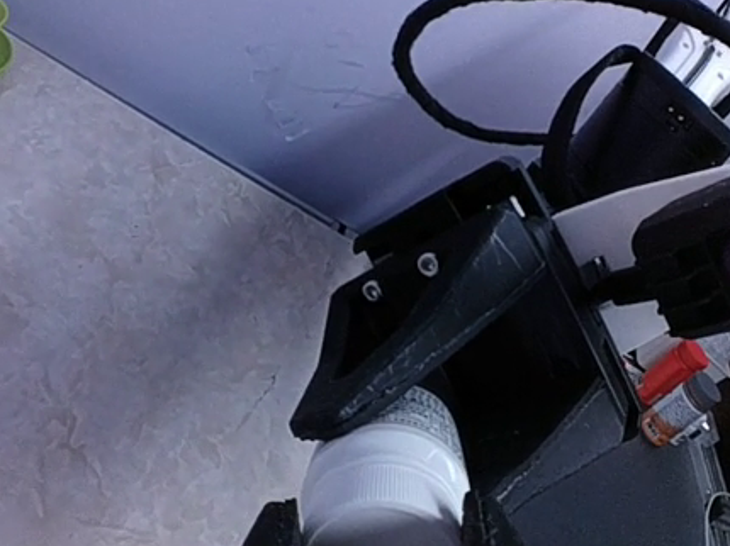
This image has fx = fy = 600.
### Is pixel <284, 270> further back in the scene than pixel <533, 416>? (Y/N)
Y

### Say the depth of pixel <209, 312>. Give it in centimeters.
I'd say 50.0 cm.

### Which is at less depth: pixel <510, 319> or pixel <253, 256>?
Pixel <510, 319> is nearer.

